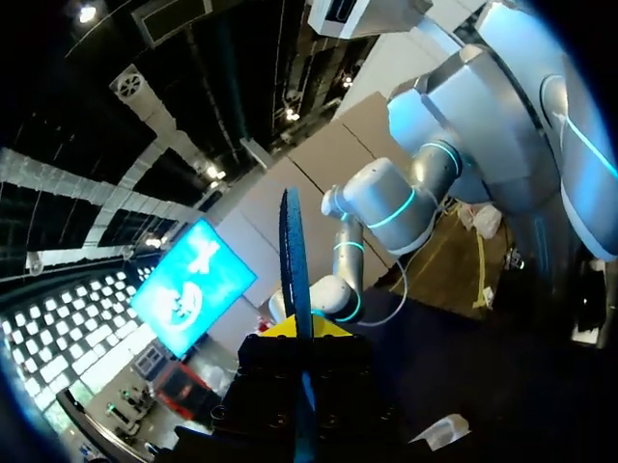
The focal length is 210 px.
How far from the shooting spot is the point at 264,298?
2298 millimetres

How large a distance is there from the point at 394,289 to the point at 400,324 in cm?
156.0

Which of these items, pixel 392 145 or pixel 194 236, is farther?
pixel 392 145

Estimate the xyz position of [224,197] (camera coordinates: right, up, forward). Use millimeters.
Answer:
(-3592, 1686, 8231)

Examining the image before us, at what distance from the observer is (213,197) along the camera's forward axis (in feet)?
26.642

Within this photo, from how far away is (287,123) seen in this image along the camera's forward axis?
7.580 meters

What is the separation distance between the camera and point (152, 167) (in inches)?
185.83

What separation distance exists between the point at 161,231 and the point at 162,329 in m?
7.828

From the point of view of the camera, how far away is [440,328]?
517 mm

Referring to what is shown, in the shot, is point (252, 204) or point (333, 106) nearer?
point (252, 204)

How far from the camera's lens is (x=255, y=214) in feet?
7.157

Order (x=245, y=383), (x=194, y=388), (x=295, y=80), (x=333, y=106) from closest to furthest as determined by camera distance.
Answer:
(x=245, y=383), (x=194, y=388), (x=295, y=80), (x=333, y=106)

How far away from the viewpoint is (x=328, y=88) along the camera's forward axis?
21.783 ft

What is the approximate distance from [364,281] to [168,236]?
8535mm

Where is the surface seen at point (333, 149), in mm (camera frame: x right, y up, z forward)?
(298, 987, 2180)

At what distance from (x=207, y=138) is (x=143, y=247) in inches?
214.55

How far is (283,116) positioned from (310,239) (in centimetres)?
705.3

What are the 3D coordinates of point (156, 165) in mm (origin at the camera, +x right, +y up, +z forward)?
(-4736, 2228, 4857)

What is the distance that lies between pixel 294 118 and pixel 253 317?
7.826 meters

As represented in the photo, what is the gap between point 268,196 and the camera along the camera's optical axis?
215.8 cm

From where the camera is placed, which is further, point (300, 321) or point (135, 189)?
point (135, 189)

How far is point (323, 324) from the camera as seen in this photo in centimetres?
10.1

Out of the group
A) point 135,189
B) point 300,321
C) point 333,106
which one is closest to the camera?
point 300,321
